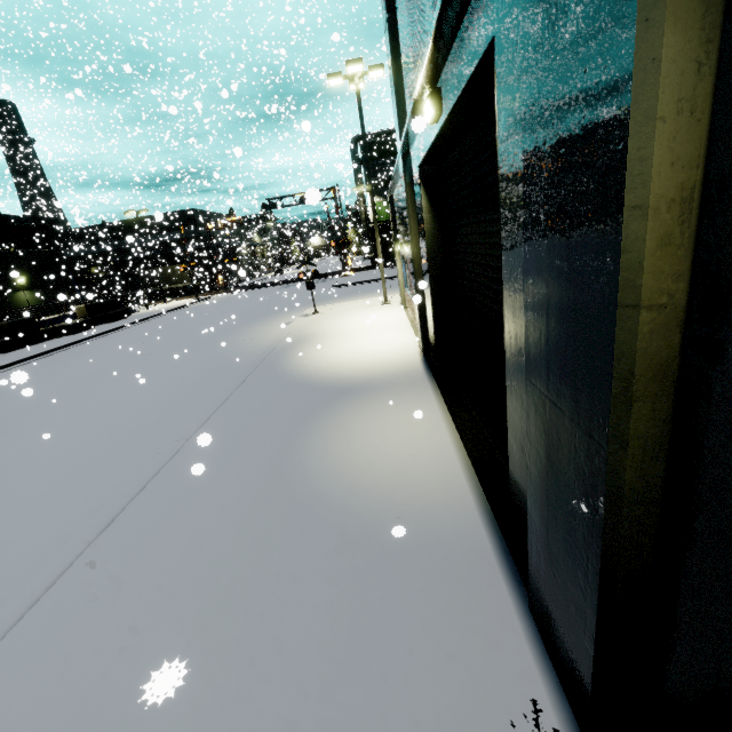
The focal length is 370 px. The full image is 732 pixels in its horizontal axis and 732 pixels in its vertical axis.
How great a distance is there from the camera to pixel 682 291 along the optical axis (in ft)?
4.23

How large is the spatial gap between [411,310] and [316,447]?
381 inches

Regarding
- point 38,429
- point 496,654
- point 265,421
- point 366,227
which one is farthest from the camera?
point 366,227

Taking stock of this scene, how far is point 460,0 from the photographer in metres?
3.03

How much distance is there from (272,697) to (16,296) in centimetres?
3543

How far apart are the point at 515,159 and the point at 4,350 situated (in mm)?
30981

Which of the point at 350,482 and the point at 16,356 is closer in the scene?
the point at 350,482

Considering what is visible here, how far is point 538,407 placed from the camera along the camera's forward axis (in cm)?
226

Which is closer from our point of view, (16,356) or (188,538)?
(188,538)

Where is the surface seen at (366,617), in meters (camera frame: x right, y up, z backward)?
(0.01, -2.20, -3.21)

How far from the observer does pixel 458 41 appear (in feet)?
11.7

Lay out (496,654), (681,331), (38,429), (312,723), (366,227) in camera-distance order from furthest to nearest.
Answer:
(366,227) > (38,429) > (496,654) > (312,723) > (681,331)

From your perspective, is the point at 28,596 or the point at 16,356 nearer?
the point at 28,596

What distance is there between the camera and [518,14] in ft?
7.42

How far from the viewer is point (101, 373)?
14.9 metres

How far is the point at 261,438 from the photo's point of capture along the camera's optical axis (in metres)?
6.71

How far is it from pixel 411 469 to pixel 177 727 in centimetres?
340

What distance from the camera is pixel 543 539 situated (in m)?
2.48

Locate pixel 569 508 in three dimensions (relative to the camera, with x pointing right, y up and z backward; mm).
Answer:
(1118, -784, -2016)

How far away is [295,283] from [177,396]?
34044mm

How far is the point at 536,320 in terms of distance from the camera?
2100 mm

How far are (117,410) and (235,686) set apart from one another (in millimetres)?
9669

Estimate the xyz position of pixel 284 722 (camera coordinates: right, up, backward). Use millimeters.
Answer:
(-575, -2504, -2572)
